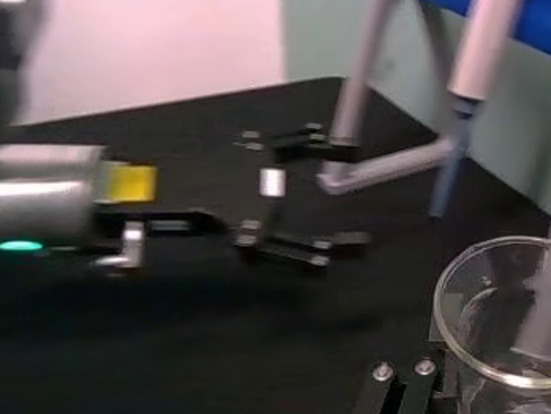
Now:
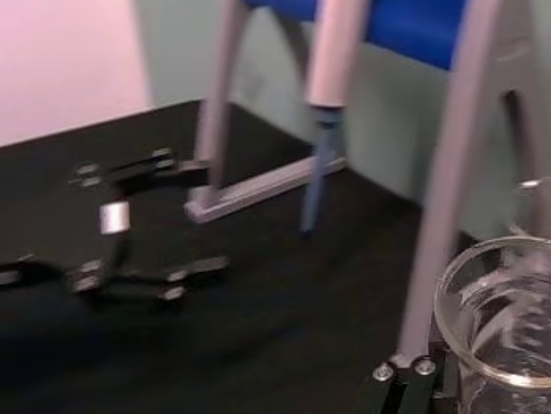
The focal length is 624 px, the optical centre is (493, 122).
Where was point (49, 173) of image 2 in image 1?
[202, 132]
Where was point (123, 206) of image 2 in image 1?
[281, 173]
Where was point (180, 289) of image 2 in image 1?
[324, 257]
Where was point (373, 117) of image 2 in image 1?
[500, 112]
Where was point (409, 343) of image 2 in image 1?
[526, 342]
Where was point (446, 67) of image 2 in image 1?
out of view
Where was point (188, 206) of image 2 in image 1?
[321, 177]
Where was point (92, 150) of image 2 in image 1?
[239, 116]
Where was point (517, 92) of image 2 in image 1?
out of view
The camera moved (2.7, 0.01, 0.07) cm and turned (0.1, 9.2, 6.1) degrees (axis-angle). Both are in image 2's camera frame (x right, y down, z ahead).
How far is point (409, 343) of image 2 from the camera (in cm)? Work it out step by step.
In image 1: (526, 342)
Lens distortion: small
Without the rotation = (526, 342) rotated by (-0.1, -9.2, -6.1) degrees = (449, 344)
Shift in x = 449 - 409 = 40 px
Pixels from centre = 449 - 493 = -44 px
Depth = (focal length × move right - pixels from centre × move ahead) / shift = (624 × 2.7 - (-44) × 0.07) / 40 = (1684.8 - (-3.08)) / 40 = 1687.88 / 40 = 42.2 cm
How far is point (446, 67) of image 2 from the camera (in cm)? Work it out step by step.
In image 1: out of view, so can't triangulate
Depth ≈ 39.2 cm
